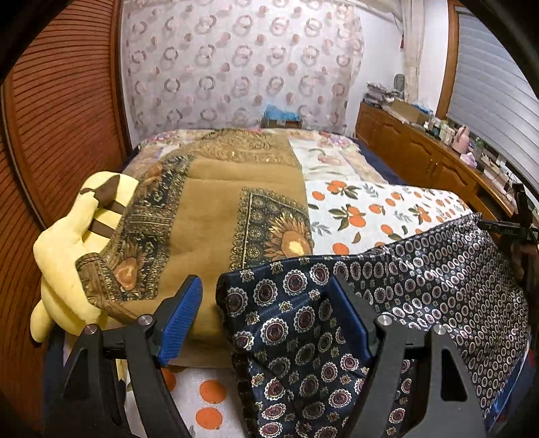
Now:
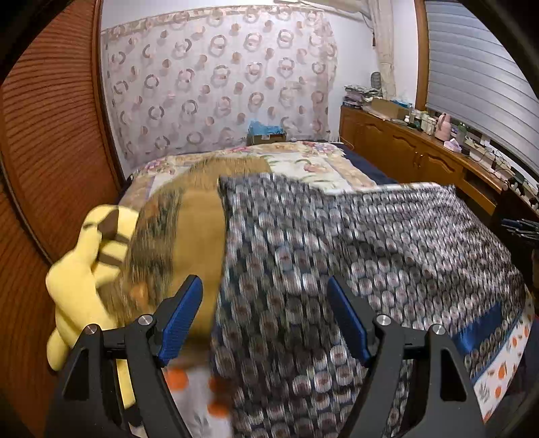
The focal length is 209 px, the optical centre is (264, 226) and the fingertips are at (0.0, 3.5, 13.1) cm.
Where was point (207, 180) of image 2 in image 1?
[221, 149]
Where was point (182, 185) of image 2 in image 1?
[192, 151]
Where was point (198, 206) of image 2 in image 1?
[208, 174]
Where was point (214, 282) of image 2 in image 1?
[217, 272]
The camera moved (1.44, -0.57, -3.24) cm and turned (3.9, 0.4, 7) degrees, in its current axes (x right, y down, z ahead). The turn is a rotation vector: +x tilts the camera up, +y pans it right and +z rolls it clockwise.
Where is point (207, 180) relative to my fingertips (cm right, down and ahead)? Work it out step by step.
Same point in image 1: (221, 149)
Lens distortion: too large to triangulate
Depth by eye ≈ 26.1 cm
Right of the camera ≈ -7.4 cm
Down from the camera ≈ -6.0 cm
From the fingertips = (right, down, depth) − fingertips = (-7.4, -6.0, 26.1) − (0.0, 3.5, 13.1) = (-7.4, -9.5, 13.0) cm
If I closed now, would that point be between the fingertips? no
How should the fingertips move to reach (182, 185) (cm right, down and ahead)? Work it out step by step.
Same point in image 1: (192, 151)
Lens distortion: small
With the camera's turn undone = (192, 151) rotated by (-3.9, -0.4, -7) degrees = (184, 176)
Parallax in y = 176 − 185 = -9 px, too small to triangulate
Depth by eye ≈ 24.7 cm
Right of the camera ≈ -10.3 cm
Down from the camera ≈ -5.2 cm
From the fingertips = (right, down, depth) − fingertips = (-10.3, -5.2, 24.7) − (0.0, 3.5, 13.1) = (-10.3, -8.7, 11.6) cm
If I closed now, would that point be between the fingertips? no
